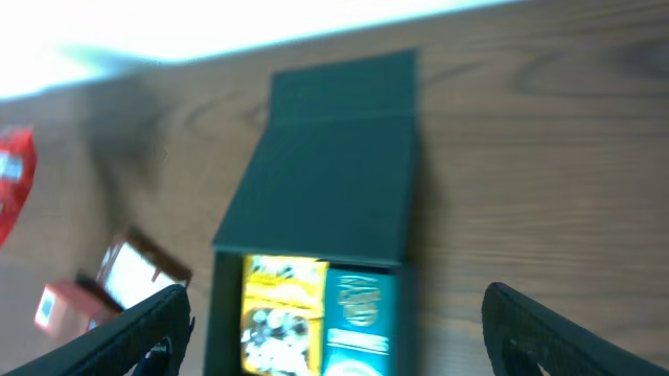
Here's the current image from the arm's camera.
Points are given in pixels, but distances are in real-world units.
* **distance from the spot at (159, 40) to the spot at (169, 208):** 25.7 centimetres
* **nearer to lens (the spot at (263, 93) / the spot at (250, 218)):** the spot at (250, 218)
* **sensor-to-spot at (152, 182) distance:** 52.9 centimetres
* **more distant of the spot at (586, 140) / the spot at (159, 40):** the spot at (159, 40)
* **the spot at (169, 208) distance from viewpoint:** 50.4 centimetres
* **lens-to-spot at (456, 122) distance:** 36.0 centimetres
